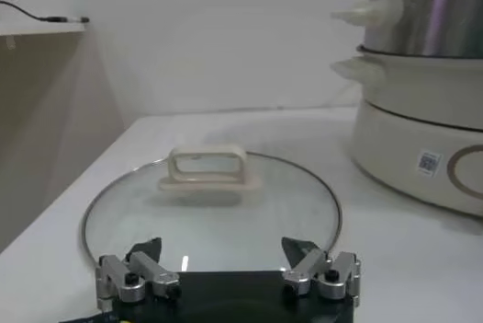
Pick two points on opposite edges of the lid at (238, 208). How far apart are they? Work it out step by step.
True span ≈ 28.5 cm
Endpoints: (88, 208), (340, 208)
Span in the image = 340 - 88 = 252 px
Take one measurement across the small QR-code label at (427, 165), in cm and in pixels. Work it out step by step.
True span ≈ 2.2 cm
Endpoints: (425, 174), (432, 152)
Span in the image = √((432 - 425)² + (174 - 152)²) = 23 px
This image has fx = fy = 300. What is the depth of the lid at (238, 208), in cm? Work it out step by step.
Distance from the camera = focal length · true span / span in the image = 300 · 28.5 / 252 = 33.9 cm
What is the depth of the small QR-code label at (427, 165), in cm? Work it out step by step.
Distance from the camera = focal length · true span / span in the image = 300 · 2.2 / 23 = 28.7 cm
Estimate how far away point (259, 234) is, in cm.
29.7
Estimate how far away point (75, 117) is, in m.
0.730
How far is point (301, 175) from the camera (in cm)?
38.7
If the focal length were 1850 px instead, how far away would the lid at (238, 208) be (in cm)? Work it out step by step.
Distance from the camera = focal length · true span / span in the image = 1850 · 28.5 / 252 = 209.2 cm
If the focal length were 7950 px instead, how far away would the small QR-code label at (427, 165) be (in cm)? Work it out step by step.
Distance from the camera = focal length · true span / span in the image = 7950 · 2.2 / 23 = 760.4 cm
